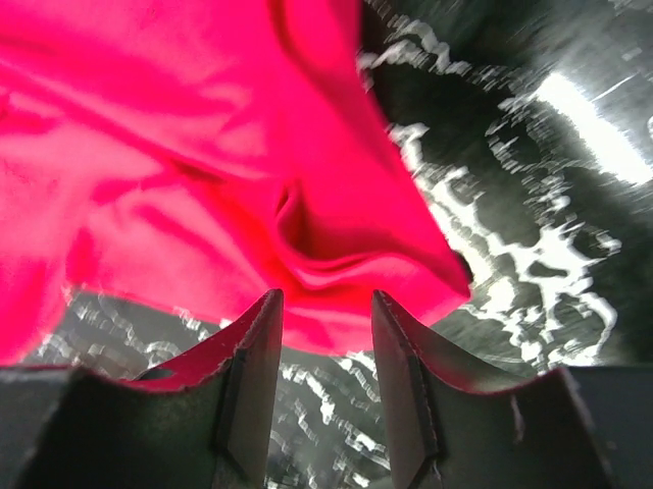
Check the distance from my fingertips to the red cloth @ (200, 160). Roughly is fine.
11 cm

